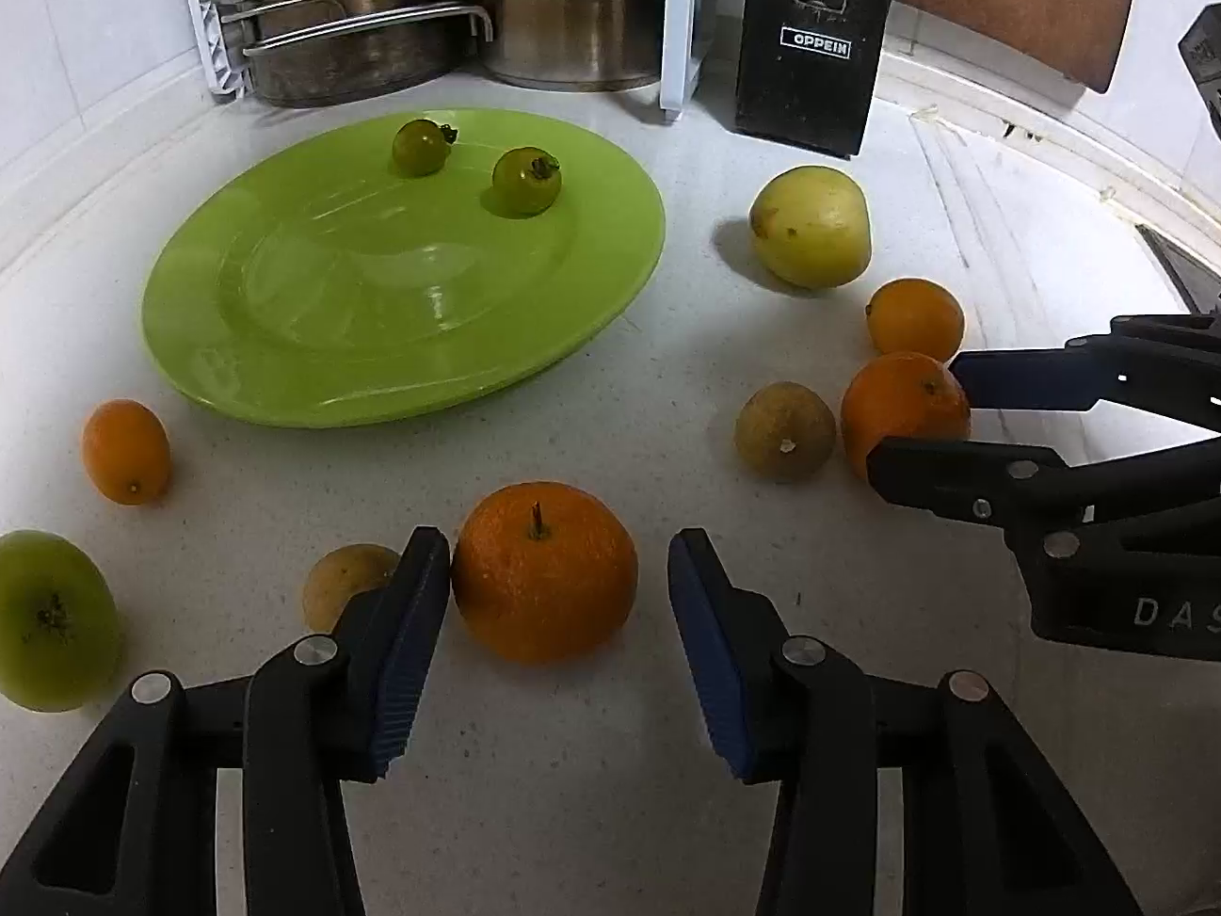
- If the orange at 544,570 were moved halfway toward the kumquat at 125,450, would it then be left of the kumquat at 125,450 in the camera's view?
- No
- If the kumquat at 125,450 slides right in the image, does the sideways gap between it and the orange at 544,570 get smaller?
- Yes
